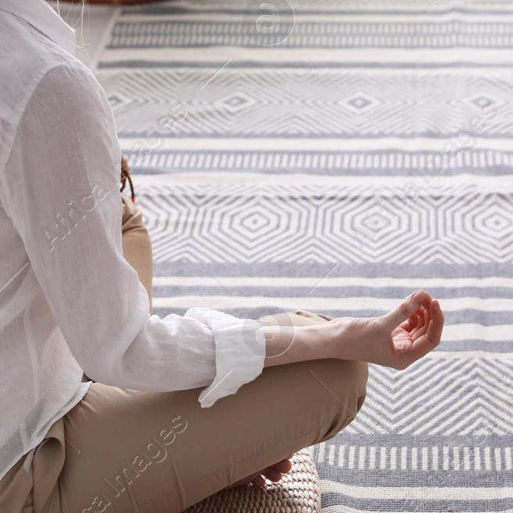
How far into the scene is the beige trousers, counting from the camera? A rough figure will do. around 1.9 meters
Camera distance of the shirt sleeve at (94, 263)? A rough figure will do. around 1.8 meters
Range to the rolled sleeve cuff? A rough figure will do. around 1.9 meters
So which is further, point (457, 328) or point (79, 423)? point (457, 328)
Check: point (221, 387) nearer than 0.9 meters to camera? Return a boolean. false
